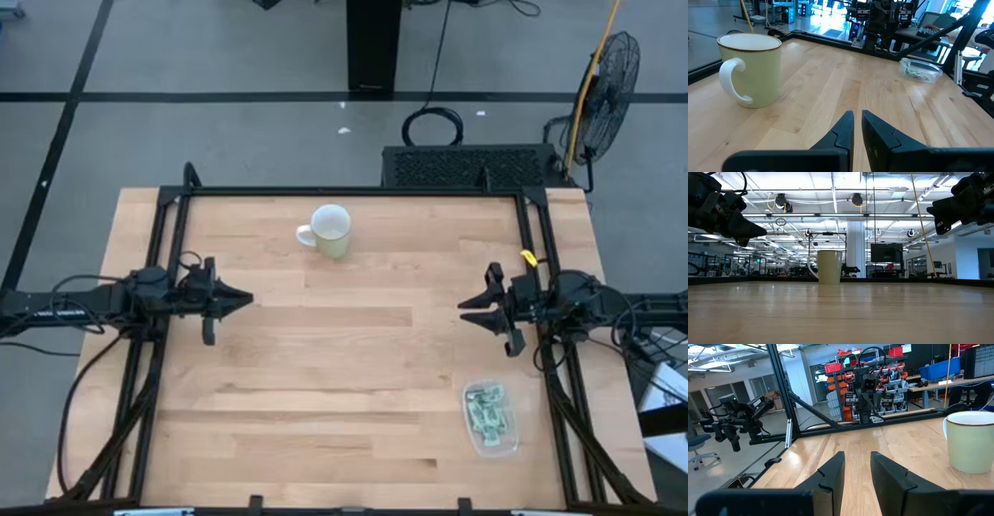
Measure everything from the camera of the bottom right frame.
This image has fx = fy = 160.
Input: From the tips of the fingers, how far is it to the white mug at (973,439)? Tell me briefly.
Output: Around 31.7 cm to the white mug at (973,439).
